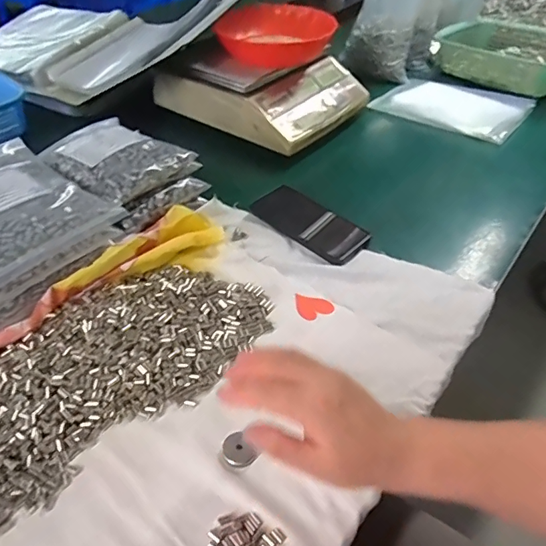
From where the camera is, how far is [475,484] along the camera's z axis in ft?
1.041

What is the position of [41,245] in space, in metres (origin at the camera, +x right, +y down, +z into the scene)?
(-0.239, -0.028, 0.472)

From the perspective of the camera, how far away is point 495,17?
1.296m

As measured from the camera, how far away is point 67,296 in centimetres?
51.5

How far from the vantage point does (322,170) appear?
0.786 metres

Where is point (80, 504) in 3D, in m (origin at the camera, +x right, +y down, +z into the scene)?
(-0.157, 0.190, 0.374)

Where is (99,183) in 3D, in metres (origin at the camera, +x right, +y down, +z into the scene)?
(-0.210, -0.108, 0.556)

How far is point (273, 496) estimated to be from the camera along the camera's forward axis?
0.375 metres

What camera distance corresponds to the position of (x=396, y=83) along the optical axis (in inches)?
40.81

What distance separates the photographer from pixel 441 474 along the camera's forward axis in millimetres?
320

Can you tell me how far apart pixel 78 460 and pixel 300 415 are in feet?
0.709

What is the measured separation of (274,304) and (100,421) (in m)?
0.218

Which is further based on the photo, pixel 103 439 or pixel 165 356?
pixel 165 356

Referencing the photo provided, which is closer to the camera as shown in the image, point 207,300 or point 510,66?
point 207,300

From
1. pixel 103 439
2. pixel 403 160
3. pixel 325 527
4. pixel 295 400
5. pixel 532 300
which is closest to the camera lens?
pixel 295 400

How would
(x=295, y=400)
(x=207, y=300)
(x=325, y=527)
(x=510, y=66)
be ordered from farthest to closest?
(x=510, y=66)
(x=207, y=300)
(x=325, y=527)
(x=295, y=400)

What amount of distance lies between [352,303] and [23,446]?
0.356m

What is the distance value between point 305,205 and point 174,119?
1.212ft

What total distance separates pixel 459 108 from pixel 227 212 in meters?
0.578

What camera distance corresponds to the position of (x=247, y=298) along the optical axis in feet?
1.753

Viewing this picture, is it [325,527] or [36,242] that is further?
[36,242]

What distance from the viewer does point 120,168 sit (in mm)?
567

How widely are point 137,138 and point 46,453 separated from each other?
15.82 inches
